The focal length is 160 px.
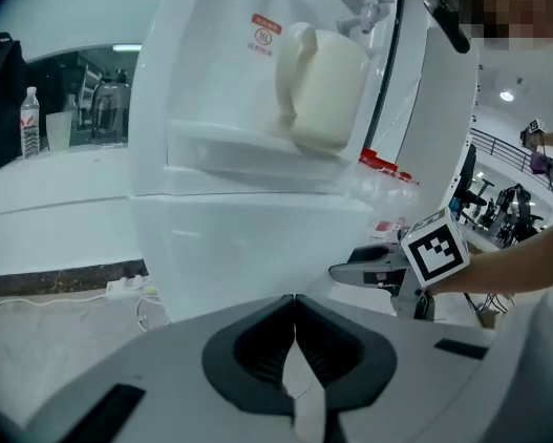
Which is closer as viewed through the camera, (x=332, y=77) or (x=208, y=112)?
(x=332, y=77)

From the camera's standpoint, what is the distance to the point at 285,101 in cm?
9.3

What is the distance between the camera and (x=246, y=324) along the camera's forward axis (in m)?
0.070

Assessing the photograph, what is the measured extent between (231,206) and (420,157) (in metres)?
1.273

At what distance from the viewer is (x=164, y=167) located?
0.106 m

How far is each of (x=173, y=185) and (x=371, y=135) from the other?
142.3 cm

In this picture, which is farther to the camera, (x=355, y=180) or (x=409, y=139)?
(x=409, y=139)

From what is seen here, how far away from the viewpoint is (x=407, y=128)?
0.813m

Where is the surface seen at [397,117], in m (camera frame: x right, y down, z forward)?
(0.883, -0.780, 0.842)

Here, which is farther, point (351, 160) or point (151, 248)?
point (351, 160)

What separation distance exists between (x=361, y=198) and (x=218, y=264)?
45.8cm

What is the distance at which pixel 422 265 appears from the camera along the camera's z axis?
138 millimetres

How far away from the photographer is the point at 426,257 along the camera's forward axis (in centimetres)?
13.4

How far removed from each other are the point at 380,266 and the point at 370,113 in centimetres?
24.2

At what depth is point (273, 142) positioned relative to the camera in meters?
0.110

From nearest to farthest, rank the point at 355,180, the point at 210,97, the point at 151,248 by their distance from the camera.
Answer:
1. the point at 210,97
2. the point at 151,248
3. the point at 355,180

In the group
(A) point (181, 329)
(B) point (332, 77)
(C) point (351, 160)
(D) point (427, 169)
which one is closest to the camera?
(A) point (181, 329)

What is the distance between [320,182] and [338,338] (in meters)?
0.179

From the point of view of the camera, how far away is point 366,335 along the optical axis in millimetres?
54

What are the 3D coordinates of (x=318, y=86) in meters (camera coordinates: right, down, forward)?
(0.028, -0.096, 0.089)

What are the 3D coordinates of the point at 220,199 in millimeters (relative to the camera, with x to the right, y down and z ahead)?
(-51, -19, 141)

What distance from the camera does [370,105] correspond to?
194mm

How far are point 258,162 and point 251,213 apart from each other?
56 mm
